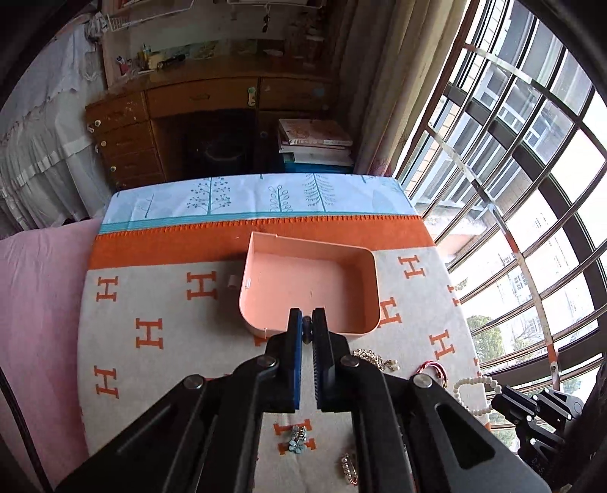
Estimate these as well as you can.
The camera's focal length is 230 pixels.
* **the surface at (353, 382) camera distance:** 69 mm.
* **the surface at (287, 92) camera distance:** 790 mm.
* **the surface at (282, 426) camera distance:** 233 mm.
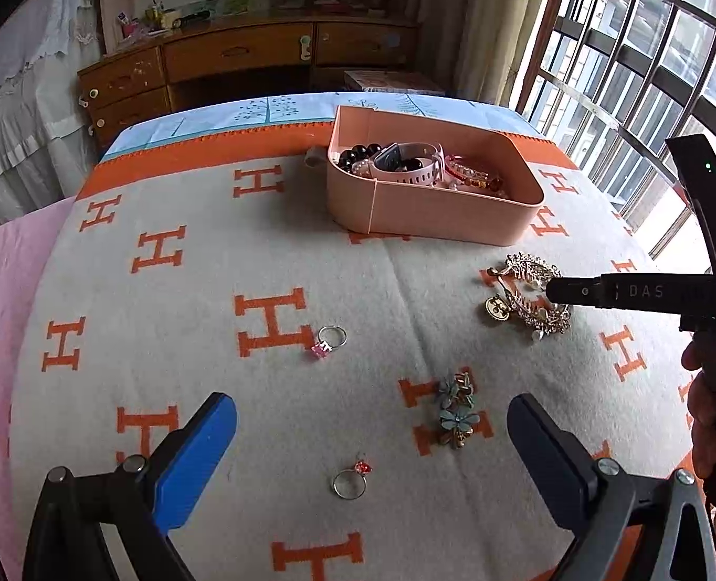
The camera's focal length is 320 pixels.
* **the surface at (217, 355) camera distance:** 173 mm.
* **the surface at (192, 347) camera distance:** 174 mm.
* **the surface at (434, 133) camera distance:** 290 mm.
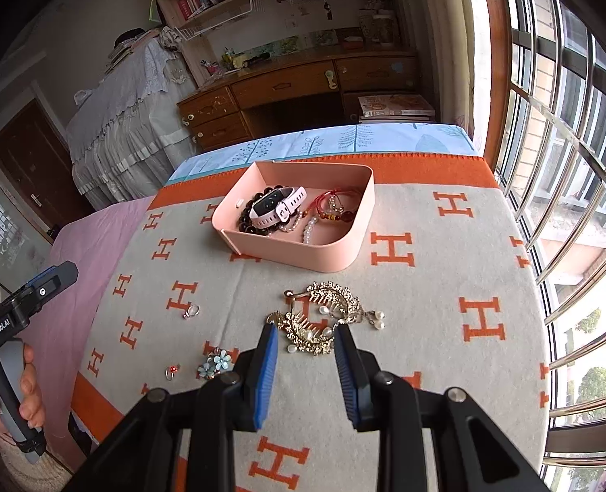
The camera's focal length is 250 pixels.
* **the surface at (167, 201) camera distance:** 460 mm.
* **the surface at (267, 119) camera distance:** 1227 mm.
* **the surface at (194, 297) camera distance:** 281 mm.
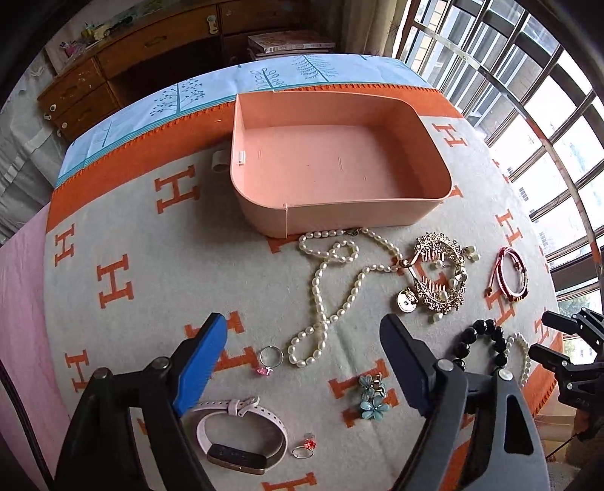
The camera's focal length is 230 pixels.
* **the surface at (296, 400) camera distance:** 144 mm.
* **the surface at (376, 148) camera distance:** 212 mm.
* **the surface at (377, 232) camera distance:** 187 mm.
